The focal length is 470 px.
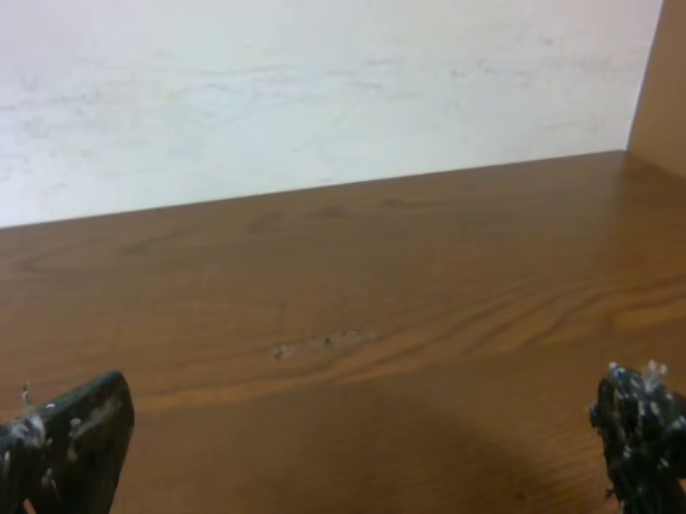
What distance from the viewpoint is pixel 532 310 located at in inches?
14.78

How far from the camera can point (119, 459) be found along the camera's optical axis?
0.09 m

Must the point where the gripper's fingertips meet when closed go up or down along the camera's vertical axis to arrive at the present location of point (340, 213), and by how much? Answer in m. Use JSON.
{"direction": "up", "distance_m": 0.086}

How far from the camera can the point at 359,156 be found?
60.3cm

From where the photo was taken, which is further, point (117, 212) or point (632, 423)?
point (117, 212)

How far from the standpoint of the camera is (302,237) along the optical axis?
1.656ft

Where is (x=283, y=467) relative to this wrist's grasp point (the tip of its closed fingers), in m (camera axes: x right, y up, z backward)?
(-0.037, -0.089, -0.178)

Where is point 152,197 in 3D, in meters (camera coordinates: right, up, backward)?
(-0.237, 0.074, -0.583)

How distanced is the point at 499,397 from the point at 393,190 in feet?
1.13

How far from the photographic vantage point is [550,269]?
1.392ft

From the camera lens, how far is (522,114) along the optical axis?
2.020 feet

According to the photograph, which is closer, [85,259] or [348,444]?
[348,444]

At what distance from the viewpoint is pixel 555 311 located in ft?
1.22

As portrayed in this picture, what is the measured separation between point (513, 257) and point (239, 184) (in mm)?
345

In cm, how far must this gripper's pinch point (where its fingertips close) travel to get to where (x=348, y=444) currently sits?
20.4

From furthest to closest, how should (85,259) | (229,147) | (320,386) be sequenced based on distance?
(229,147), (85,259), (320,386)

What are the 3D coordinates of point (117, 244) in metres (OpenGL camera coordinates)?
(-0.248, 0.014, -0.518)

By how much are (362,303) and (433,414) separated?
12.7 cm

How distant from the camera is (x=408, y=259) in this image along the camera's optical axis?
0.45m

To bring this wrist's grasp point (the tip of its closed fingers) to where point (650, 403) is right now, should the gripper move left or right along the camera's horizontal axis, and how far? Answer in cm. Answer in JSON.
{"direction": "right", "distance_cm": 5.1}

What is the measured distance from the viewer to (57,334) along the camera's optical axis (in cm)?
39.2

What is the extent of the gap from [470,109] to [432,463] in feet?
1.54

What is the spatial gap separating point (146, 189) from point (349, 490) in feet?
1.50

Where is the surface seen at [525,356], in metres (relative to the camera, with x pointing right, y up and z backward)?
(0.133, -0.072, -0.332)

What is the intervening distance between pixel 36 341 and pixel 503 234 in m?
0.44

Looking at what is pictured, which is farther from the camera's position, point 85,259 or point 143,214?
point 143,214

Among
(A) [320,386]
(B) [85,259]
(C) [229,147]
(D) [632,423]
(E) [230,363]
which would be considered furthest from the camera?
(C) [229,147]
